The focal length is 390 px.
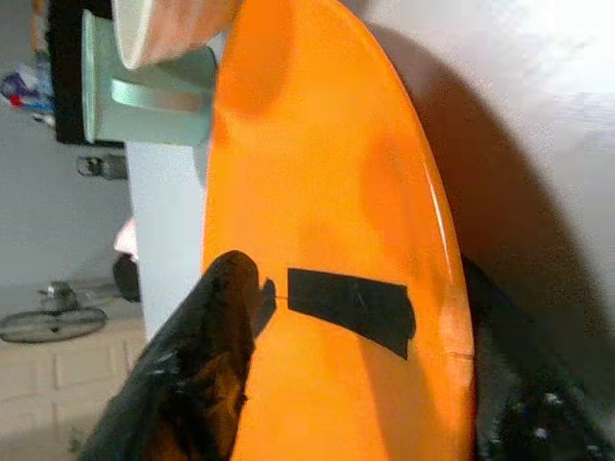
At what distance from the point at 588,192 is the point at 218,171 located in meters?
0.209

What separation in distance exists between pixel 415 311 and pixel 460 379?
2.8 cm

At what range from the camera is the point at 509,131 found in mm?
89

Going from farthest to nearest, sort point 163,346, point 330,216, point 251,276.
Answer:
point 330,216
point 251,276
point 163,346

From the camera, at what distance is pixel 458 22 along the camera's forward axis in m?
0.100

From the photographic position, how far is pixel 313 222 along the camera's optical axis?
0.513 feet

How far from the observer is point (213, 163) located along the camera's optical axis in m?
0.256

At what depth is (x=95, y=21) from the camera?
24.5 cm

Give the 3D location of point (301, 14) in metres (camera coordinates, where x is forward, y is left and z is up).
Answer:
(0.129, 0.002, 0.071)

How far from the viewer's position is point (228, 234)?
0.792 feet

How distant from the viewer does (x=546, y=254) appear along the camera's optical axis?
0.084 meters

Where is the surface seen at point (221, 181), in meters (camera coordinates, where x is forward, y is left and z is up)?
(0.249, 0.055, 0.029)

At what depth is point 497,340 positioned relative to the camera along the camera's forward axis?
64mm

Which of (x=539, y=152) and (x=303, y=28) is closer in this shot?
(x=539, y=152)

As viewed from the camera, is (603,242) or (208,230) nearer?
(603,242)

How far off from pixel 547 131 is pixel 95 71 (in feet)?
0.810
